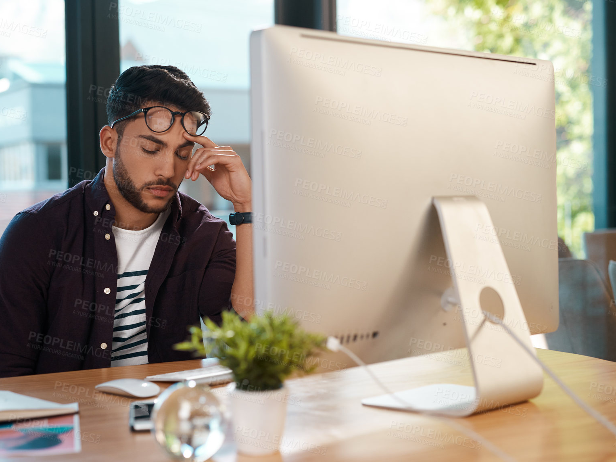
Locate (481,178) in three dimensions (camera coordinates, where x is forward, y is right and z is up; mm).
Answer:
(884, 266, 80)

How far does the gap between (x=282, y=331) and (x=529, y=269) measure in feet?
1.62

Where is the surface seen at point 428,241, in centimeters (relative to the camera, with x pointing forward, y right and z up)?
(84, 18, -1)

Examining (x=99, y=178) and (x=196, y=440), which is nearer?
(x=196, y=440)

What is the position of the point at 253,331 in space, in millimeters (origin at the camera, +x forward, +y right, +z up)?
(672, -64, -118)

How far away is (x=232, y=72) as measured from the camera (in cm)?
216

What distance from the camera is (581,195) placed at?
3.60 meters

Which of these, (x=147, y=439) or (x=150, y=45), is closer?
(x=147, y=439)

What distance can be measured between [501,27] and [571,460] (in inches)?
124

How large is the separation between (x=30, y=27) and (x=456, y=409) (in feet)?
5.70

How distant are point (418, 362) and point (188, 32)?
1486mm

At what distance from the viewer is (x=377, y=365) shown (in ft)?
3.79

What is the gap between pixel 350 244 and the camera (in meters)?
0.76

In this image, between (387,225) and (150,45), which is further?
(150,45)

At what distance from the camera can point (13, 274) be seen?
1323mm

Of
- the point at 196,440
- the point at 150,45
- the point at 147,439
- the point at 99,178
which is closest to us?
the point at 196,440

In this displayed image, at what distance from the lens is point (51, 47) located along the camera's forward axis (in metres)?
1.86

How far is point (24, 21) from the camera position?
1814 mm

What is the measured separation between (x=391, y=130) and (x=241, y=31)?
159 centimetres

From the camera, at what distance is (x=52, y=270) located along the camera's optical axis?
4.52 ft

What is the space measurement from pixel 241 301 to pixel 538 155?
893 millimetres

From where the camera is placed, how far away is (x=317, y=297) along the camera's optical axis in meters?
0.75

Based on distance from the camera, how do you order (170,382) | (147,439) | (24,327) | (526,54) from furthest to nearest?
(526,54), (24,327), (170,382), (147,439)
